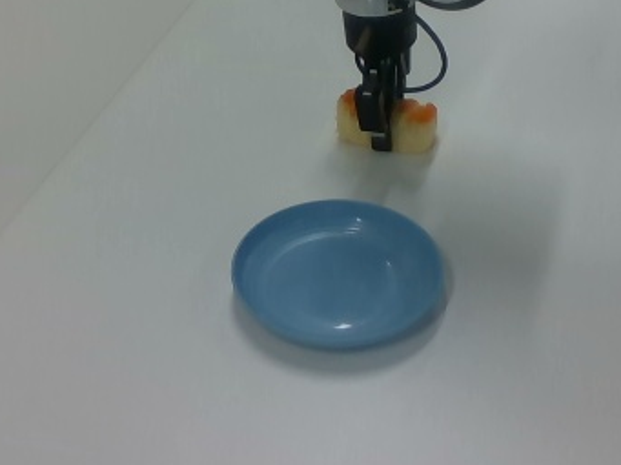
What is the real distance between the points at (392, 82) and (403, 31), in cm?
6.6
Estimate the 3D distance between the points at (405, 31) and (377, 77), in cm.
5.6
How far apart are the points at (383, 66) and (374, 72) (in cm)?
1.2
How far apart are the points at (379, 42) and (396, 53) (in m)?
0.023
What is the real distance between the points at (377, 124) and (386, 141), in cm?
4.5
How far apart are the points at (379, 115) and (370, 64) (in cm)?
5.3
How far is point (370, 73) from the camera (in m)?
1.144
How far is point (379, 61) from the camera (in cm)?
113.1
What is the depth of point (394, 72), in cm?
115.5
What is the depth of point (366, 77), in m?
1.143
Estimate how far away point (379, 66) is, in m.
1.135
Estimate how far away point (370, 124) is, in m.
1.163
